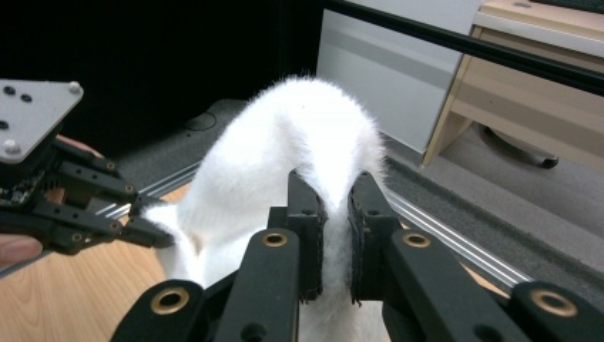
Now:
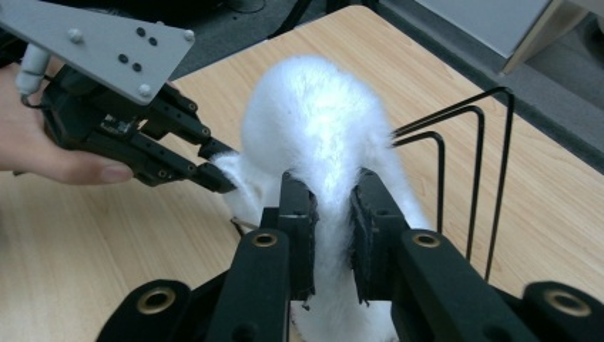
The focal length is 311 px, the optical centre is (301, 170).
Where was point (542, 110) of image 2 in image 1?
[459, 194]
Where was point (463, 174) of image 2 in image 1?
hidden
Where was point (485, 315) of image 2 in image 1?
on the gripper
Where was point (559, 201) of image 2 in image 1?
hidden
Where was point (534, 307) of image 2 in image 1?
on the gripper
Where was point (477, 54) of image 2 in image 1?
[400, 151]
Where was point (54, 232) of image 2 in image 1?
out of view
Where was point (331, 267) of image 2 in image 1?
moved
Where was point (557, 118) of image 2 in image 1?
[473, 200]
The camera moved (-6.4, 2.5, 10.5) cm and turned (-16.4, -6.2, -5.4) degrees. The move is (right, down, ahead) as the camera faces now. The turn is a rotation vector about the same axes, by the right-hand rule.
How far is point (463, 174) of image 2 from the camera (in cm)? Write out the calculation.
In image 1: hidden, so can't triangulate
Depth ~ 34.7 cm
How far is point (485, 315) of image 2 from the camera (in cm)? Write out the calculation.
In image 1: it moves with the camera, so can't triangulate
Depth ~ 4.8 cm
